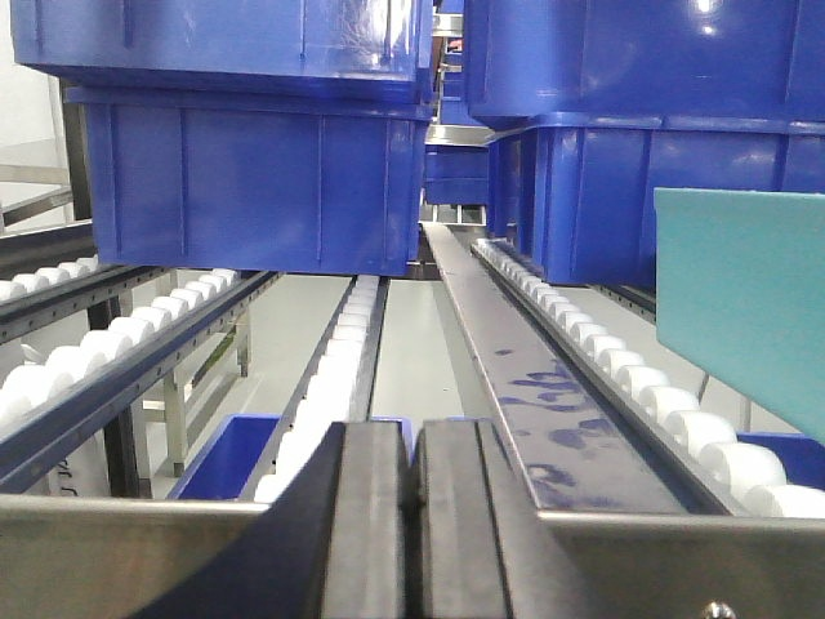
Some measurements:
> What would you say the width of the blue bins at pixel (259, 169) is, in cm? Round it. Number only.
17
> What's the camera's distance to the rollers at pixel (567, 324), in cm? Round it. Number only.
45
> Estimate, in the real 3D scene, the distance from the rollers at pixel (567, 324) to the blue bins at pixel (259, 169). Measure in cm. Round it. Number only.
33
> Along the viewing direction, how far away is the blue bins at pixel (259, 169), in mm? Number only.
614
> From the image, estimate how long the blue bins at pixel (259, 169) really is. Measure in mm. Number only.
311
